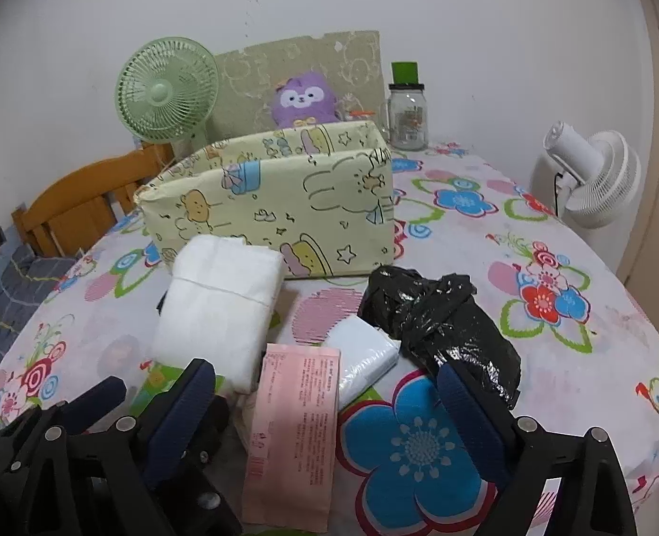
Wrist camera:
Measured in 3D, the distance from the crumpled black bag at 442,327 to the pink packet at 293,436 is 87 millimeters.
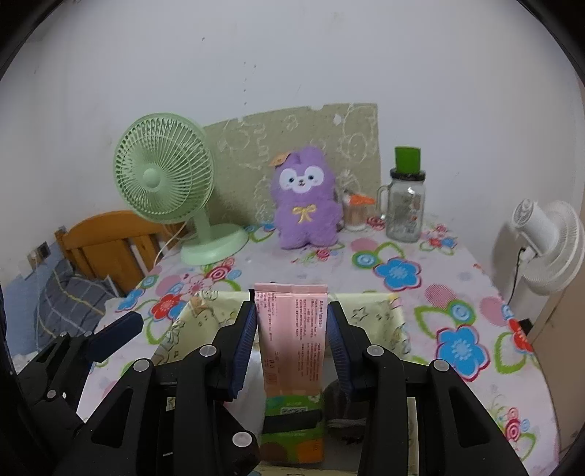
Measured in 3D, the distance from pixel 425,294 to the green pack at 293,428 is 256 millimeters.
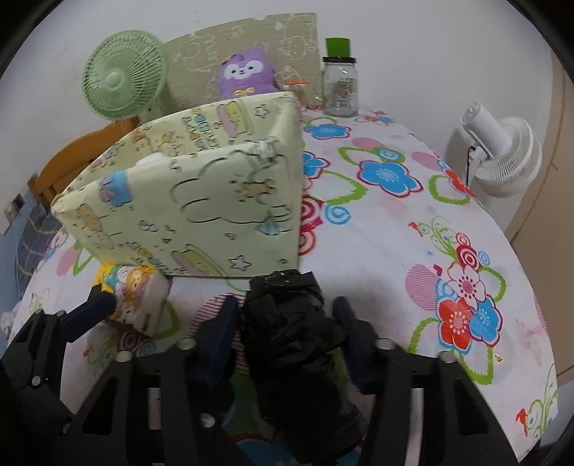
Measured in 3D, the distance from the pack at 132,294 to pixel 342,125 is 414 millimeters.
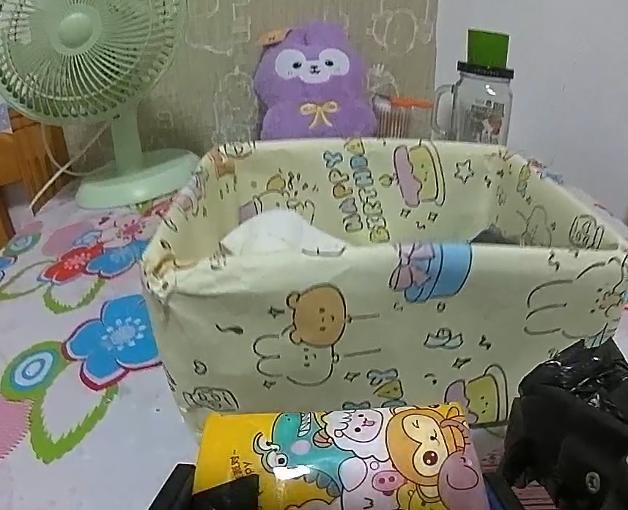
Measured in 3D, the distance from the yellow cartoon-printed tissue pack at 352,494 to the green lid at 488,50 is 537 millimeters.
